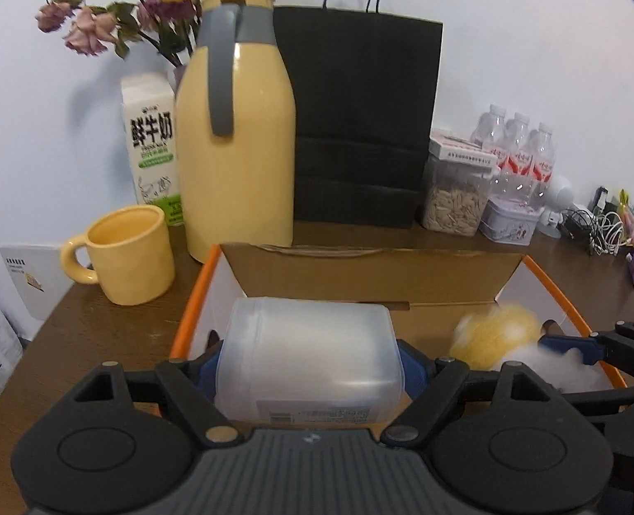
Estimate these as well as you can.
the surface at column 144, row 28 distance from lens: 29 cm.
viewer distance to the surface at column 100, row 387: 7 cm.
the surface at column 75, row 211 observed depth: 59 cm.
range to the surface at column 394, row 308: 31 cm.
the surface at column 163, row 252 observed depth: 30 cm.
